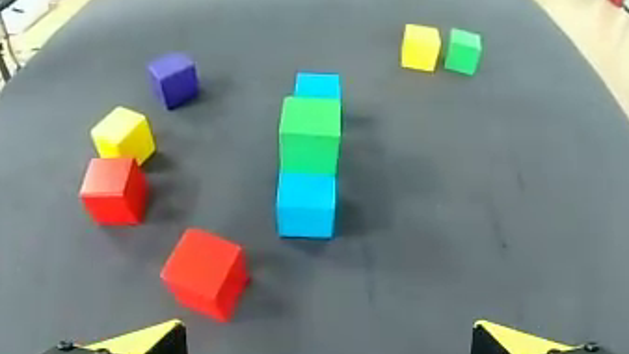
- Does a push to the left in the image carry the green cube @ x=307, y=129 away from or toward the yellow cube @ x=121, y=133?
(1) away from
(2) toward
- 2
- In the camera image, which one lacks the other on its right side: the green cube @ x=307, y=129 or the yellow cube @ x=121, y=133?
(1) the green cube
(2) the yellow cube
- 1
- Suppose the blue cube @ x=304, y=194 is dragged straight away from the red cube @ x=114, y=192. Which way does it move in the camera's view, right or left?
(1) left
(2) right
- 2
